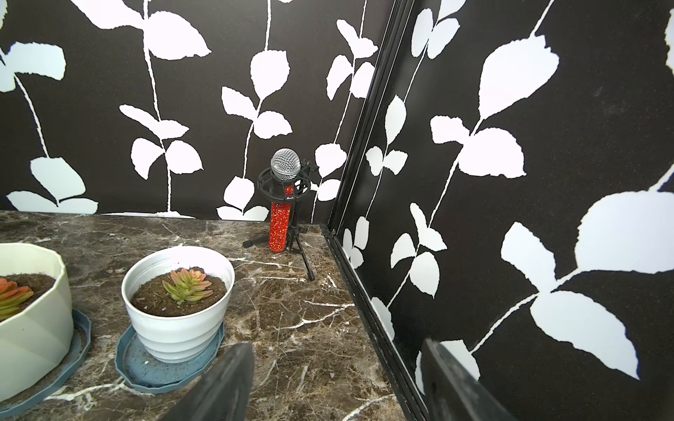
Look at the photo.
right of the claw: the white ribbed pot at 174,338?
no
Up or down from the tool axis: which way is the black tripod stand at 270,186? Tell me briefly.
The gripper should go down.
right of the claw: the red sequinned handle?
no
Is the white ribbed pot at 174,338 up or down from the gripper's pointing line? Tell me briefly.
It's down in the gripper's frame.
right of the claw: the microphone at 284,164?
no
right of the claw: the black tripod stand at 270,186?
no
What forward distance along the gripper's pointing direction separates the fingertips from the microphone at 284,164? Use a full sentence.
Projected onto the approach axis, the distance from the fingertips to the microphone at 284,164 comes to 13.2 inches.
